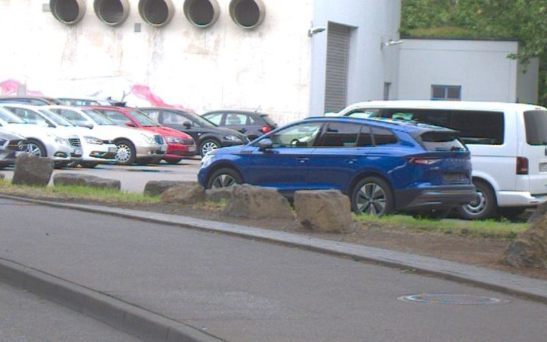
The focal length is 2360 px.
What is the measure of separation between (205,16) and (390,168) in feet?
128

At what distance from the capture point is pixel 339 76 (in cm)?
7449

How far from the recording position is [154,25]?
7533cm

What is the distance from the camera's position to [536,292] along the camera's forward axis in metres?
16.4

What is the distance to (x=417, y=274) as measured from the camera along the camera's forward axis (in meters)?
17.8

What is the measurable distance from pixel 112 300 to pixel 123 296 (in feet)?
0.29

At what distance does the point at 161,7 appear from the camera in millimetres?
75195

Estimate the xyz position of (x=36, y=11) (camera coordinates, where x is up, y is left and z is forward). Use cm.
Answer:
(516, 767, 7642)

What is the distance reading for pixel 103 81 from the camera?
249 feet

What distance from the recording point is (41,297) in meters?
16.7

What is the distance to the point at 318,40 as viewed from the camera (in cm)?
7372

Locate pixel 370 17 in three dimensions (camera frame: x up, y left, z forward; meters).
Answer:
(5.01, -3.15, 77.84)

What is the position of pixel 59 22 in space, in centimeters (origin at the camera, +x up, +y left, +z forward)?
(479, 692, 7622)

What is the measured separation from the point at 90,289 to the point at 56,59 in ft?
199

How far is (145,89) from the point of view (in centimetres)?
7537

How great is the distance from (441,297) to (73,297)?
257 centimetres
